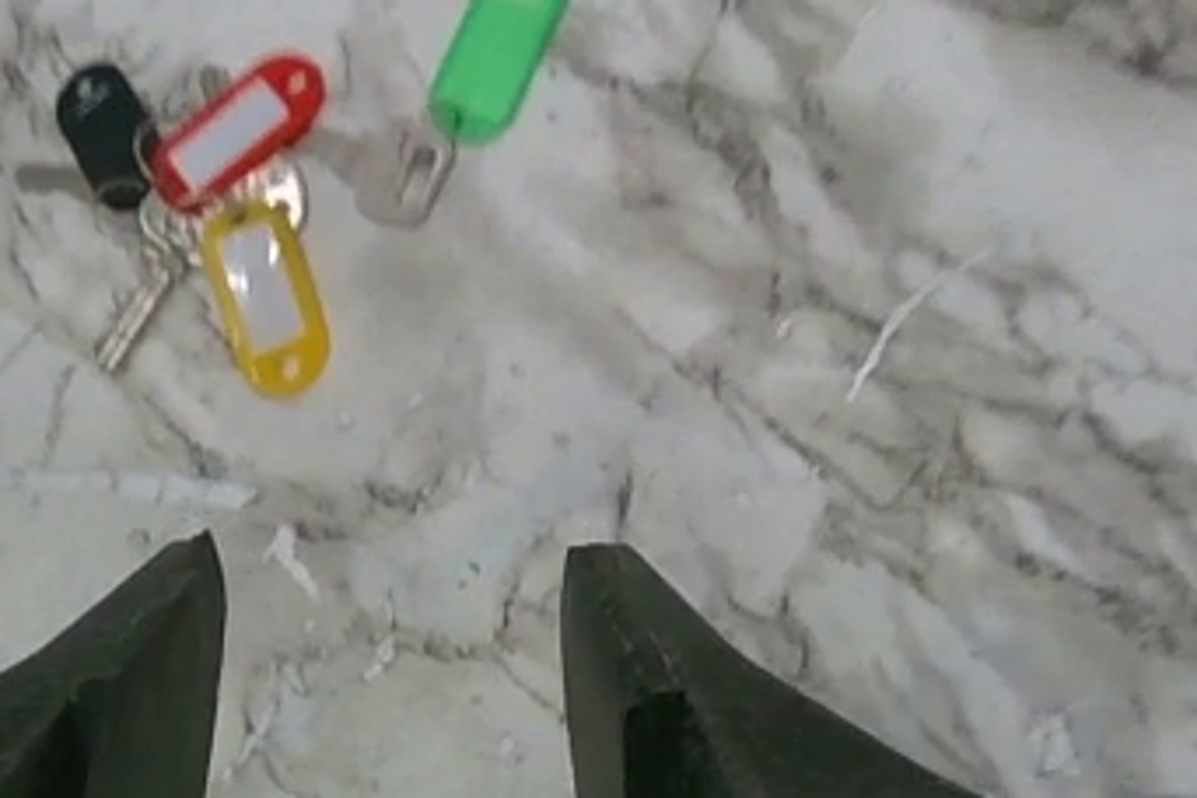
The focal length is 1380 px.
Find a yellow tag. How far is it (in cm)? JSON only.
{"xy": [250, 246], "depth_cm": 32.1}
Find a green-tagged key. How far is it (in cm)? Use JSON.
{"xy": [512, 12], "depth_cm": 31.2}
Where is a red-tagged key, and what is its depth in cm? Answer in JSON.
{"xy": [274, 99], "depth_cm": 33.1}
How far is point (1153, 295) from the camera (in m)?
0.250
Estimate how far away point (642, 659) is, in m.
0.108
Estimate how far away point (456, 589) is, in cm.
28.8
